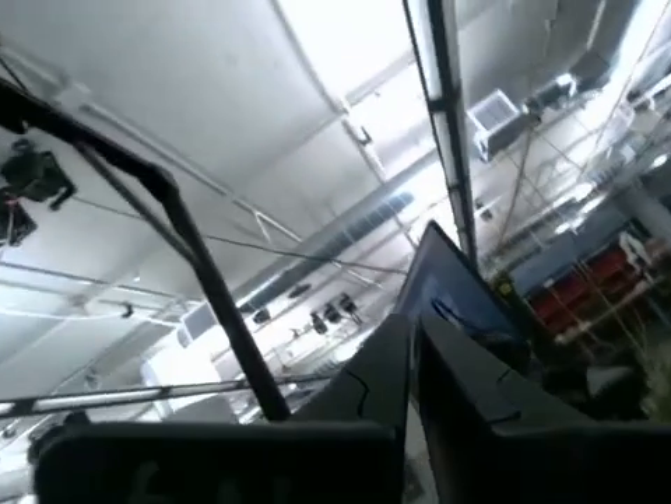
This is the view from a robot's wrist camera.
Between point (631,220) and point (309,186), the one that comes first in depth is point (309,186).
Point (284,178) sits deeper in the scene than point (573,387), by 6 feet.
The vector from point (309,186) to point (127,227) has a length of 3 feet.
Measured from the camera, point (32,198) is 6 feet away.
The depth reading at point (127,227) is 8 feet.
